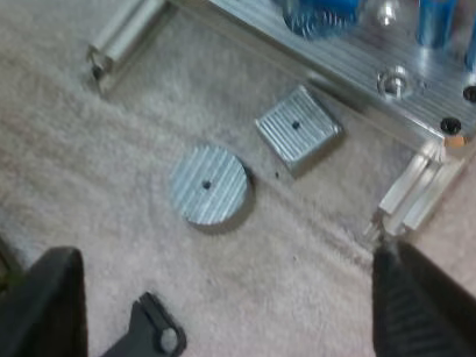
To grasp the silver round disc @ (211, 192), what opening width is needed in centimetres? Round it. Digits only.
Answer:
5
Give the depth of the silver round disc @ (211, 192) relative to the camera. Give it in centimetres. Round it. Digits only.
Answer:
43
